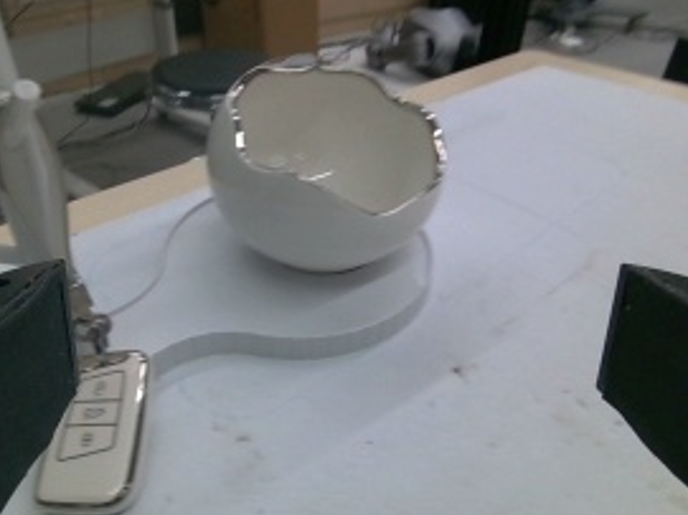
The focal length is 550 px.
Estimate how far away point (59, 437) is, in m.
0.245
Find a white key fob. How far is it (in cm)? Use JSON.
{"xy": [90, 470], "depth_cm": 23.2}
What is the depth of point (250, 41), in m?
2.006
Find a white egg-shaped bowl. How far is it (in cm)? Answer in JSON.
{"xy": [323, 148], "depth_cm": 36.1}
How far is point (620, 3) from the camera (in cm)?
389.9
